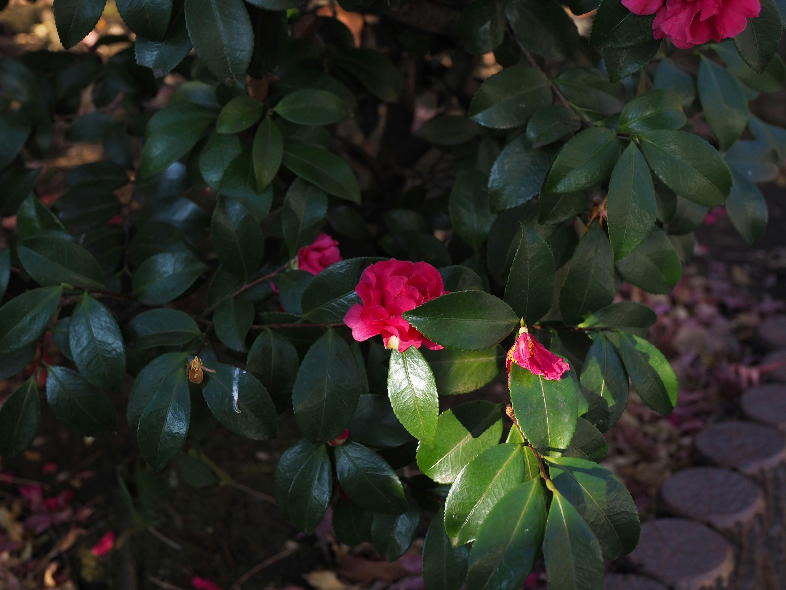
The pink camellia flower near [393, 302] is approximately 7 cm in width.
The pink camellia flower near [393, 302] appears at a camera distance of 54 cm.
